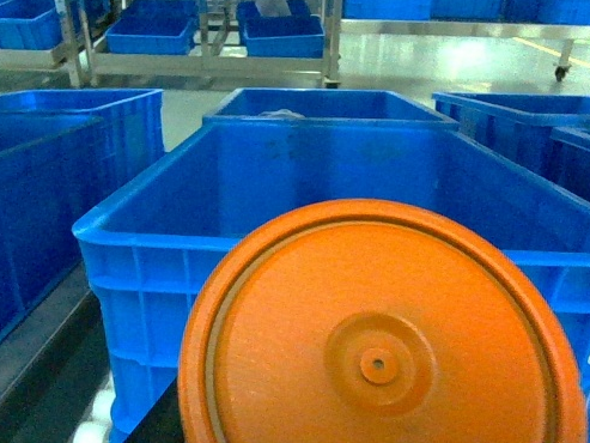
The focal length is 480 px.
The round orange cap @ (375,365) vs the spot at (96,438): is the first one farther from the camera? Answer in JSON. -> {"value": false}
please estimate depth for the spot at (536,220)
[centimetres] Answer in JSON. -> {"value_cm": 37.4}
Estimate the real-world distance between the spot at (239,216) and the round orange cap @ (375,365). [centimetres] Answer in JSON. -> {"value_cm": 60.1}
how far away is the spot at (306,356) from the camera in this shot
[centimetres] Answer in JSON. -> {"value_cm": 6.3}
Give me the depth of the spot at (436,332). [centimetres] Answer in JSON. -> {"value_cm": 6.4}
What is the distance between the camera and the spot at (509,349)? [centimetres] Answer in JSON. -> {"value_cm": 6.4}
